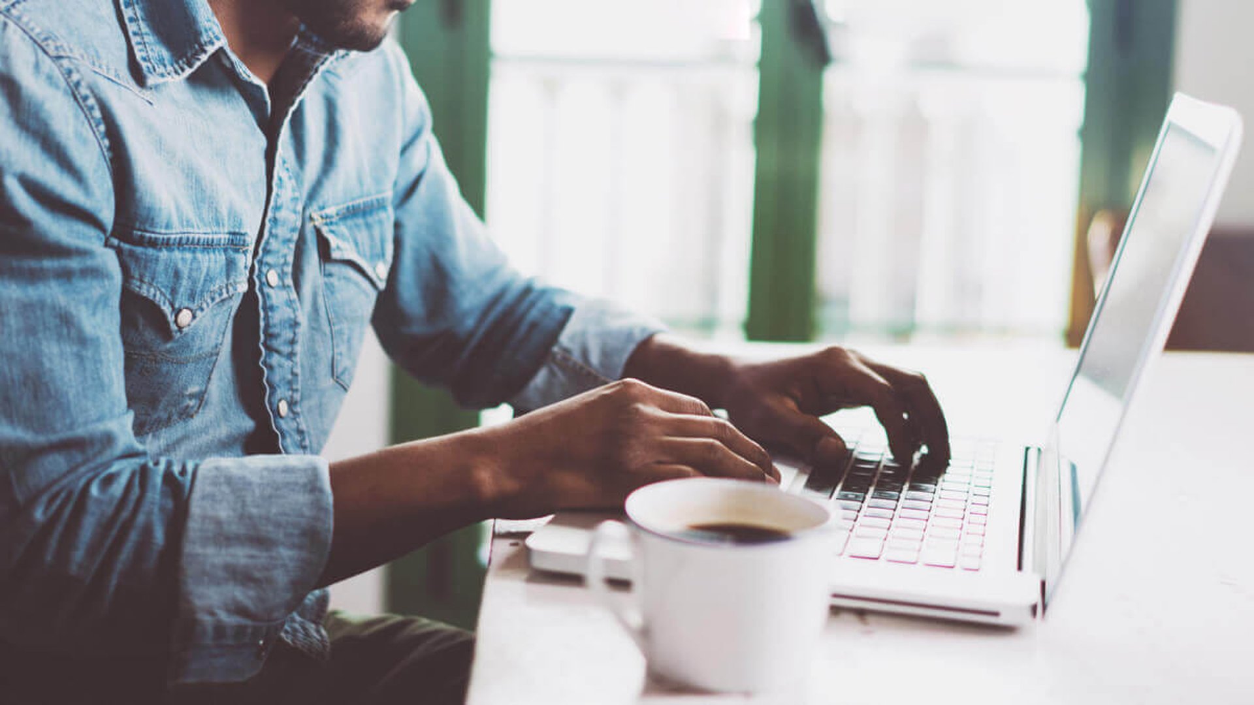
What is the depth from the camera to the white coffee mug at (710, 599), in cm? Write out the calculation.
Edge pixels: (586, 582), (831, 582)
Actual size across the line of sight ≈ 10.8 cm
Size in pixels = 831 − 586 = 245 px
Focal length ≈ 1130 px
Distance = focal length × actual size ÷ size in pixels = 1130 × 10.8 ÷ 245 = 49.8 cm
